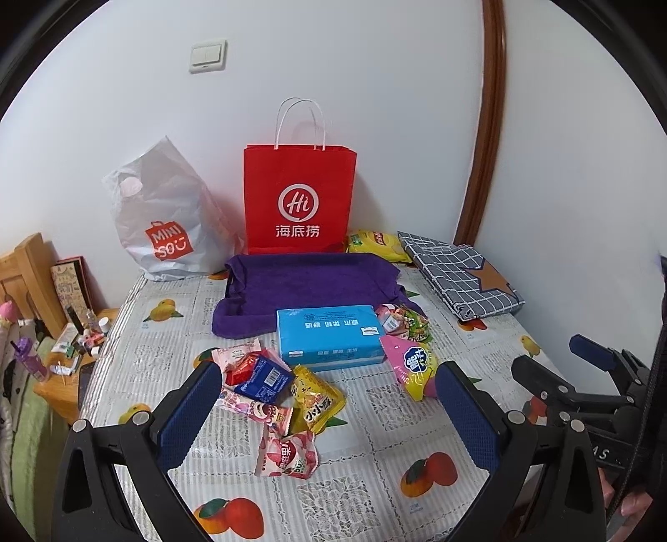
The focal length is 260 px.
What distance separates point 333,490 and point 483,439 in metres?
0.24

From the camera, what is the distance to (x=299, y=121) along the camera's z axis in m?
0.51

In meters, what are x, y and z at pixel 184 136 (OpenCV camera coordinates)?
(-0.343, -0.362, 0.456)

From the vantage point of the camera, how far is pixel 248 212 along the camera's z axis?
50.0 cm

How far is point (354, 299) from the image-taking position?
50.6cm

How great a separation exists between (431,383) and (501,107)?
2.637 ft

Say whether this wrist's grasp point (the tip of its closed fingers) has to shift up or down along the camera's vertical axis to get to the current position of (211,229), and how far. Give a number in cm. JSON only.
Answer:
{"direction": "up", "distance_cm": 15.9}

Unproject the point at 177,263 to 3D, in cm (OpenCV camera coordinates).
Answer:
(-32.5, -5.6, 48.0)

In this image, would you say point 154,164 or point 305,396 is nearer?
point 305,396

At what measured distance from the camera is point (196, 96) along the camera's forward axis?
406 millimetres

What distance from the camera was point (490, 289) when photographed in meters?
0.56

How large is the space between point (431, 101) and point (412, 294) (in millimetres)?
540

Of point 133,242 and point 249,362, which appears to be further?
point 133,242

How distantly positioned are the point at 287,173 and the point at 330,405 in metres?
0.42

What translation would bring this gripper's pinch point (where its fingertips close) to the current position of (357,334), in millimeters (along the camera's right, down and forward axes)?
(40, 29, 224)

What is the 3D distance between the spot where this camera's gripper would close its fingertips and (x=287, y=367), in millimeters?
205

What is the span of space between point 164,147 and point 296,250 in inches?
14.33

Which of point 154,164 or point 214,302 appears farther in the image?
point 214,302

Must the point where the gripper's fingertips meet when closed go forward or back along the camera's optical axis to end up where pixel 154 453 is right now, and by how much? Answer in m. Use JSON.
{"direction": "back", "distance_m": 0.080}

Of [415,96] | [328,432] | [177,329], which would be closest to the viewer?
[328,432]

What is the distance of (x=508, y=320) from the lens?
503mm

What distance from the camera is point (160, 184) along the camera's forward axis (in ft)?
1.14

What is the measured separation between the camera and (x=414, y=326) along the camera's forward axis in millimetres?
401

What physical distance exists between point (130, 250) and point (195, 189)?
20.9 cm

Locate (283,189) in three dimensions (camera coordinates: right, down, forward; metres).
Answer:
(-0.092, -0.203, 0.485)

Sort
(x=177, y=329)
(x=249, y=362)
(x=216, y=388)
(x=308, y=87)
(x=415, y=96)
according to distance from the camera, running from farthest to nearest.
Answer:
(x=415, y=96) → (x=308, y=87) → (x=177, y=329) → (x=249, y=362) → (x=216, y=388)

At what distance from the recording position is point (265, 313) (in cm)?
44.8
